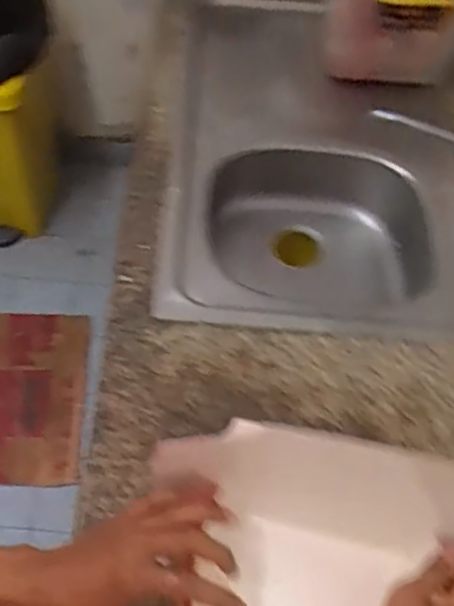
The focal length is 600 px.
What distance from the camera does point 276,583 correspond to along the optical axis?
50.4cm

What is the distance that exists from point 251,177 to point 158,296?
1.316ft

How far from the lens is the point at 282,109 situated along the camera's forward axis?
1355 millimetres

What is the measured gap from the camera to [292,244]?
117.3 centimetres

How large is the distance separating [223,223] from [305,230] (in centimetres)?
15.6

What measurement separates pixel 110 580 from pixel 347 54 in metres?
1.151

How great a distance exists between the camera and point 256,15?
146.0 centimetres

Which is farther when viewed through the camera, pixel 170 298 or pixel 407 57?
pixel 407 57

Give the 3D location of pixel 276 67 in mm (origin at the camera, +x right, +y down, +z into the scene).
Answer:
(105, -523, 1410)

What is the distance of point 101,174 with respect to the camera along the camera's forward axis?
7.233 feet

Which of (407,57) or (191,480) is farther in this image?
(407,57)

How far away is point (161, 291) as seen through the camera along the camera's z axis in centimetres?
87.6

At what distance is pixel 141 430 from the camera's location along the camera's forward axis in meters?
0.752

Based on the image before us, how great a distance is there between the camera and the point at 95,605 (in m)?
0.419

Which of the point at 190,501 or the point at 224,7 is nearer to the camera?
the point at 190,501

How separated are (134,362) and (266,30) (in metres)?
0.954

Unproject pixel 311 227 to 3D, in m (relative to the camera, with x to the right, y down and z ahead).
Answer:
(0.157, -0.139, 1.180)

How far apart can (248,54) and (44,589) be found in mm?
1281

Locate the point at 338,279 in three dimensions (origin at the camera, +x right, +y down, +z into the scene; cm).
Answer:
(20.2, -4.1, 115.4)

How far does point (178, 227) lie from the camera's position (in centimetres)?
100.7

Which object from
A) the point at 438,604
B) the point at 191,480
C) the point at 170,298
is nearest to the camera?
the point at 438,604

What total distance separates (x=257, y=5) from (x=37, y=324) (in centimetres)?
109.4

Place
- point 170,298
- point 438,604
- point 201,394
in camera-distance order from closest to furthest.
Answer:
point 438,604, point 201,394, point 170,298
